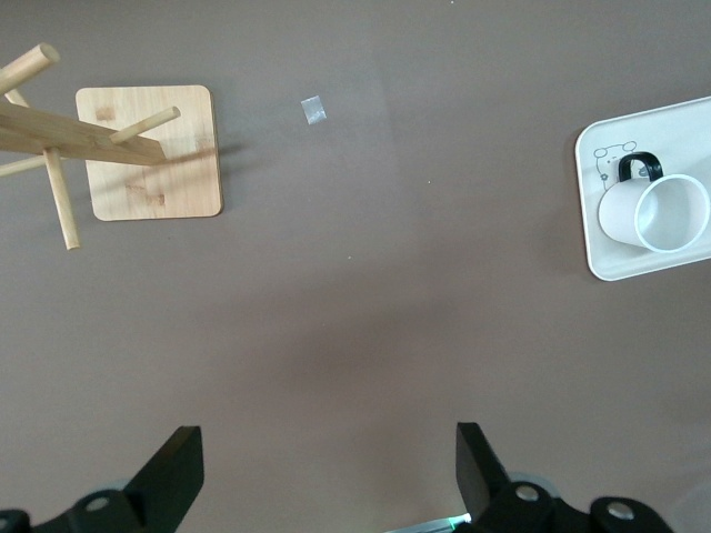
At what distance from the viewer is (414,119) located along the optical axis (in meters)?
0.552

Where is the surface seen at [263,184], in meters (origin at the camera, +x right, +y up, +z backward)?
(-0.123, 0.112, -0.557)

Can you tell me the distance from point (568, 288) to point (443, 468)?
0.325 m

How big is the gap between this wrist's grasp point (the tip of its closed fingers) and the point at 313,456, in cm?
51.9

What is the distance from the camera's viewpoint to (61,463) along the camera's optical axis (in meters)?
0.613

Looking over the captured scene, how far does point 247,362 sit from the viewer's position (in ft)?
1.970

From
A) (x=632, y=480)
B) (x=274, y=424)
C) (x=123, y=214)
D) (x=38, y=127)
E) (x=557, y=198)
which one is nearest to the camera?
(x=38, y=127)

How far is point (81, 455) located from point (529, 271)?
689 millimetres

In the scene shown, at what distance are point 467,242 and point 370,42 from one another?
284 millimetres

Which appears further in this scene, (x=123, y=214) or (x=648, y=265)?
(x=648, y=265)

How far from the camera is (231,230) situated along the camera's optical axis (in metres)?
0.566

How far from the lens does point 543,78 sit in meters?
0.553

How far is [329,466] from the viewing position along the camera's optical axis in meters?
0.639

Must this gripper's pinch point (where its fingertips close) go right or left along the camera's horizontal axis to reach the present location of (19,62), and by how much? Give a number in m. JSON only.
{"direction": "left", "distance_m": 0.166}

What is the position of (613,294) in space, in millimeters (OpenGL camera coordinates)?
(366, -34, -615)

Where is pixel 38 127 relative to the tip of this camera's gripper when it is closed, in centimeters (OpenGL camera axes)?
(-22.0, 16.6, -14.2)

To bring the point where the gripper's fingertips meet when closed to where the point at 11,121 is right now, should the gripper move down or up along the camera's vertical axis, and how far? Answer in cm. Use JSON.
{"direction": "up", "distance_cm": 16.1}

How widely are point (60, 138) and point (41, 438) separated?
0.488 m

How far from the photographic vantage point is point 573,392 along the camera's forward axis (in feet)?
2.098

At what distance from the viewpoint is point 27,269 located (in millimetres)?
560

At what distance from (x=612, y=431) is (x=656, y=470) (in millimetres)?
106

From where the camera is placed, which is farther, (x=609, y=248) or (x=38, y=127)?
(x=609, y=248)

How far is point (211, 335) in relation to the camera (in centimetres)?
59.1

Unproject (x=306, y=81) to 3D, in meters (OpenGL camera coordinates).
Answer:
(-0.066, 0.238, -0.537)

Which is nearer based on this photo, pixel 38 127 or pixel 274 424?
pixel 38 127

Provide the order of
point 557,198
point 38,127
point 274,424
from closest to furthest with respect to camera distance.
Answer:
1. point 38,127
2. point 557,198
3. point 274,424

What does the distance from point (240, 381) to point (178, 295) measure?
0.147m
